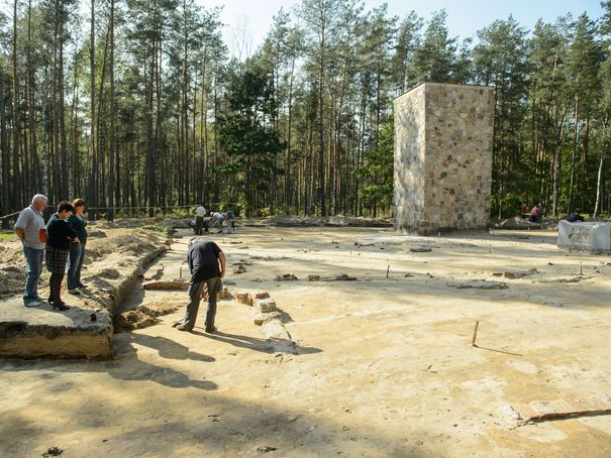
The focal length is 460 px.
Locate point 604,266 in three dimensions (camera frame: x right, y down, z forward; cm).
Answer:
(737, 93, 1141)

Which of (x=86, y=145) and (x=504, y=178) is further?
(x=86, y=145)

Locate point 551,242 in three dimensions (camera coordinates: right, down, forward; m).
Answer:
(9.62, 0.53, 18.03)

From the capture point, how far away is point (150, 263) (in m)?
12.9

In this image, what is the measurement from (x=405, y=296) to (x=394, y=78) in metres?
33.4

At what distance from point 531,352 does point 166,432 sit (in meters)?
3.90

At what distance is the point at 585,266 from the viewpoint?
1153 centimetres

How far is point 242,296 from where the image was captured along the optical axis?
7.92 m

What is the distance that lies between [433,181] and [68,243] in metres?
17.2

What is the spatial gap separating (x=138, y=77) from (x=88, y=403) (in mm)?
32903

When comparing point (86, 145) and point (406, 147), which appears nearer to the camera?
point (406, 147)

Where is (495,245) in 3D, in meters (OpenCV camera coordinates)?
(6.94, 0.61, 16.82)

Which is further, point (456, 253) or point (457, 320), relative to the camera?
point (456, 253)

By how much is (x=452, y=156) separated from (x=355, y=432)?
63.0 feet

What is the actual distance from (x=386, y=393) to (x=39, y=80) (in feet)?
137

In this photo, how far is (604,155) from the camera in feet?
104

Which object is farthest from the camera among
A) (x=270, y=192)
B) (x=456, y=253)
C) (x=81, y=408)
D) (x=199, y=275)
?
(x=270, y=192)

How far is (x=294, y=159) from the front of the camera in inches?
1884

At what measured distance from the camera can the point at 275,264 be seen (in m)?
12.3

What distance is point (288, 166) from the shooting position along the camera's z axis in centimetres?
3848

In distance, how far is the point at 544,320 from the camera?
6.40m

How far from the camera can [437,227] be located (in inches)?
821

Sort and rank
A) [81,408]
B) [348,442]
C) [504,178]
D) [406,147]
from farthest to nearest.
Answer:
[504,178] > [406,147] > [81,408] > [348,442]
